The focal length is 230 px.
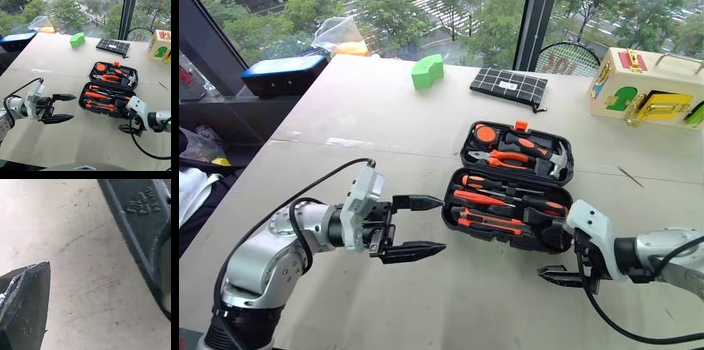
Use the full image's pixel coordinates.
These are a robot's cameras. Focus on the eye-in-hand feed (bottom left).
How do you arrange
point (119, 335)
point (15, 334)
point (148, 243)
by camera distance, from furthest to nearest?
point (119, 335) > point (148, 243) > point (15, 334)

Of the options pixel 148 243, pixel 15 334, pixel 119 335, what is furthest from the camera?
pixel 119 335

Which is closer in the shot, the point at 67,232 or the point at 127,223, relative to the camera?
the point at 127,223

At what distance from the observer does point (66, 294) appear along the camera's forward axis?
14.6 cm

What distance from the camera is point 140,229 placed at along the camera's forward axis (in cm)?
10.7

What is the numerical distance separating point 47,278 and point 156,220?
0.185 ft

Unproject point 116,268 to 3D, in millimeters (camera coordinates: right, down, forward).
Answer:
(19, 3, 137)

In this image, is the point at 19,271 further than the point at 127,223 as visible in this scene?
No

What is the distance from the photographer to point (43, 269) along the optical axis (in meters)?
0.094

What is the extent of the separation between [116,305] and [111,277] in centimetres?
1.7

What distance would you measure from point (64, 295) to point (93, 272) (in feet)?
0.078

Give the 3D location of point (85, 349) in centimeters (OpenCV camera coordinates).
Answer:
(0.0, 5.0, 13.9)

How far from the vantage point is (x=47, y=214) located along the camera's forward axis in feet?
0.508

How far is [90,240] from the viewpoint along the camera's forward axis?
0.473 ft

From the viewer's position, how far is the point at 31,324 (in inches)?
3.04

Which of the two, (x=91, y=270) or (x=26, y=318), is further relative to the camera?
(x=91, y=270)

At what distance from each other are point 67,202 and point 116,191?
0.156ft

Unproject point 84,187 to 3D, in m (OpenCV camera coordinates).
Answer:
(-0.001, -0.051, 0.148)

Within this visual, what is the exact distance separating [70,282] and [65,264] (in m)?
0.012

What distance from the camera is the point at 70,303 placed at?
144 millimetres

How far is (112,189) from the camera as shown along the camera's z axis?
11.3 centimetres

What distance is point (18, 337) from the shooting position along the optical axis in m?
0.068
